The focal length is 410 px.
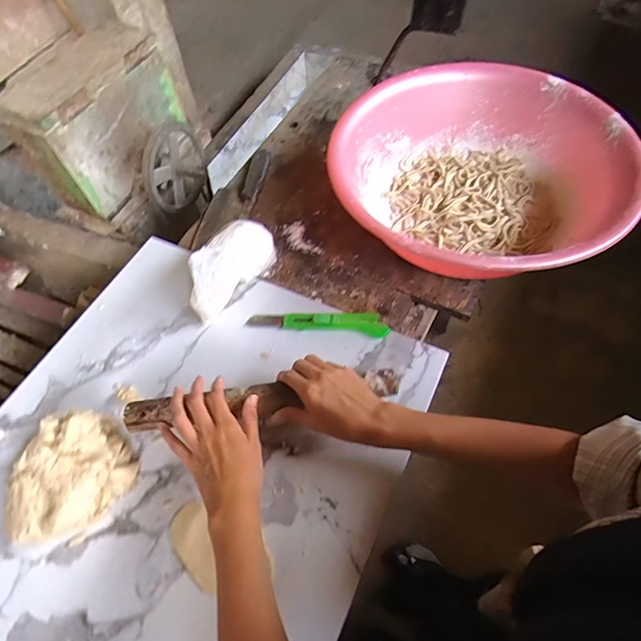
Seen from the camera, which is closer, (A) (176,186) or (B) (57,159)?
(B) (57,159)

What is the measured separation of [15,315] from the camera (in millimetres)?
1073

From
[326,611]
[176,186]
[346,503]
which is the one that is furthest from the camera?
[176,186]

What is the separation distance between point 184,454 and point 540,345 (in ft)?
5.203

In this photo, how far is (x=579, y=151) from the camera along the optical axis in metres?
0.612

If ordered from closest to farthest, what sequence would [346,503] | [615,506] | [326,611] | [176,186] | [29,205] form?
[615,506] < [326,611] < [346,503] < [176,186] < [29,205]

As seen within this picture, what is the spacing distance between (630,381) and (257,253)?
1.707 meters

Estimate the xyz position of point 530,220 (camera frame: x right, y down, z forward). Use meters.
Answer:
(0.328, -0.156, 0.635)

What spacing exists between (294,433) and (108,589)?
9.67 inches

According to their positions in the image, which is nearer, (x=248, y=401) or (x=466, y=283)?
(x=248, y=401)

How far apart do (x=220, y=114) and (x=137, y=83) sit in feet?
5.476

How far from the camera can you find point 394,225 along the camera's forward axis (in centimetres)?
65.2

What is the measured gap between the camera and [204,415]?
1.410 feet

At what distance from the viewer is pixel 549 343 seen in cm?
161.8

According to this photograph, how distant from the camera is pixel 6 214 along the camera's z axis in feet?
3.430

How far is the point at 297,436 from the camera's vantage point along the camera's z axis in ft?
1.590

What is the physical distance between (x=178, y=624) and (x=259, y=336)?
326 millimetres

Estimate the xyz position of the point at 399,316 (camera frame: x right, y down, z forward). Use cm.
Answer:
(11.2, -0.5, 57.5)

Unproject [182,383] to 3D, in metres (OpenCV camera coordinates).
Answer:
(-0.179, 0.082, 0.535)

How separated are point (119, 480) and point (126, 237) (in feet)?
2.220

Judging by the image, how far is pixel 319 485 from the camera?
0.459 meters

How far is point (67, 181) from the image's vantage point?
85.4cm

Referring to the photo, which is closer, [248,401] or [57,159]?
[248,401]
